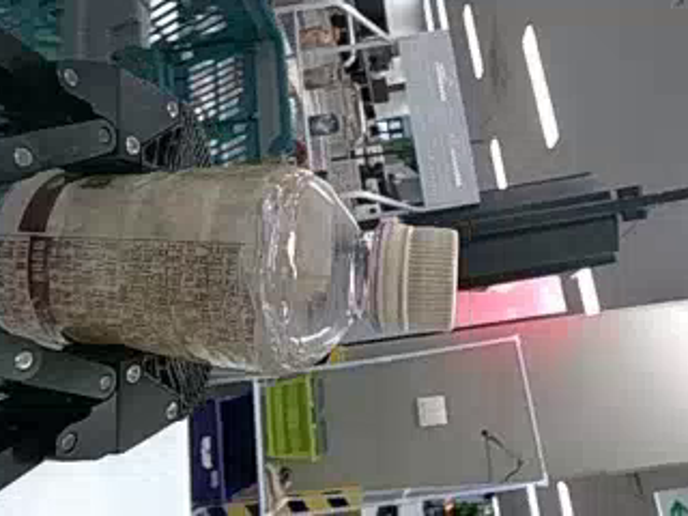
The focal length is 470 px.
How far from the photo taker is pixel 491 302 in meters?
2.198

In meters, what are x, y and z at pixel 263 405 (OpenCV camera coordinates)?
(-0.325, 0.600, 1.934)

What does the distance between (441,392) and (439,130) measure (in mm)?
1181

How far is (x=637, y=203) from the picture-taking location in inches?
55.60

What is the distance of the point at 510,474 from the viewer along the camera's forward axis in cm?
193.7

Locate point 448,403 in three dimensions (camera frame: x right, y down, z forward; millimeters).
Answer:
(479, 664, 2106)

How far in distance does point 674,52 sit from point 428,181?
198.7cm

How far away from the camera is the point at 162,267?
5.01 inches

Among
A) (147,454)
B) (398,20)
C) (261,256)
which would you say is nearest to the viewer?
(261,256)

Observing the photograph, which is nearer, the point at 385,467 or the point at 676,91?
the point at 385,467

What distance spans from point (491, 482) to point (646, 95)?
2491mm

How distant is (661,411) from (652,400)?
5.4 centimetres

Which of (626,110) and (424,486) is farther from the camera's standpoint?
(626,110)

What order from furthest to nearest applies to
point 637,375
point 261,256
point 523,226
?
point 637,375, point 523,226, point 261,256

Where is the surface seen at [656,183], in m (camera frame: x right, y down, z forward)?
(1.911, -0.454, 2.691)

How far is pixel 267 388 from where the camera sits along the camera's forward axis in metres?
1.977

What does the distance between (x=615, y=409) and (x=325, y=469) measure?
4.370ft

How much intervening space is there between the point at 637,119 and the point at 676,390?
5.950 ft

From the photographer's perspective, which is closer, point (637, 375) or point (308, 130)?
point (308, 130)

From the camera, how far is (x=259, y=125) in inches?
23.48

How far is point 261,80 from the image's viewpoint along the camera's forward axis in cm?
61.1

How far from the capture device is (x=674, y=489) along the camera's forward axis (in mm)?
2496

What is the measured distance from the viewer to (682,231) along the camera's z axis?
8.075 ft
